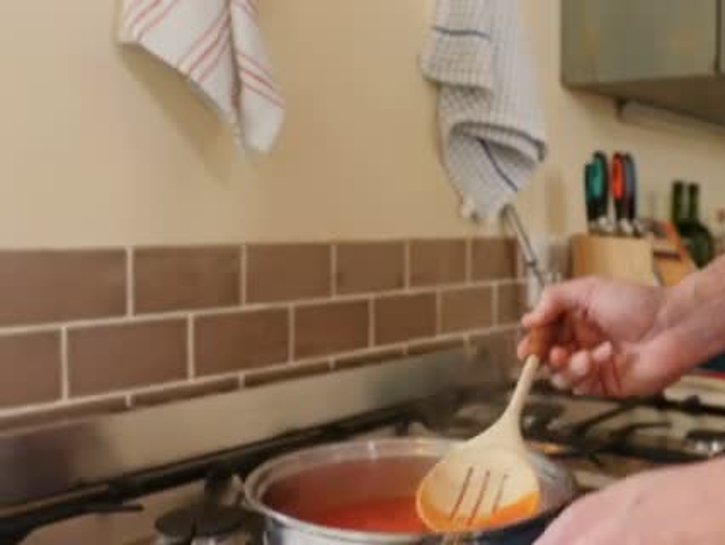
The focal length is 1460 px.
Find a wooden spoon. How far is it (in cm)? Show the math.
Location: (485, 474)
Edges: (446, 530), (538, 358)
Apparent size = sqrt((538 - 446)^2 + (530 - 358)^2) = 195 px
True size ≈ 16.7 cm
Distance = focal length * true size / apparent size = 1460 * 16.7 / 195 = 125.0 cm
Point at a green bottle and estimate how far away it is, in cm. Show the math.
Location: (691, 223)
Edges: (679, 183), (703, 266)
Apparent size = sqrt((703 - 679)^2 + (266 - 183)^2) = 86 px
True size ≈ 14.9 cm
Distance = focal length * true size / apparent size = 1460 * 14.9 / 86 = 253.0 cm
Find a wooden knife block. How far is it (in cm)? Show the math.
Location: (613, 258)
Edges: (572, 251), (652, 264)
Apparent size = sqrt((652 - 572)^2 + (264 - 251)^2) = 81 px
True size ≈ 11.3 cm
Distance = focal length * true size / apparent size = 1460 * 11.3 / 81 = 203.7 cm
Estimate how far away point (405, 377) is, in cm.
163.8
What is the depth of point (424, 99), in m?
1.710
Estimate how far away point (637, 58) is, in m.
2.008
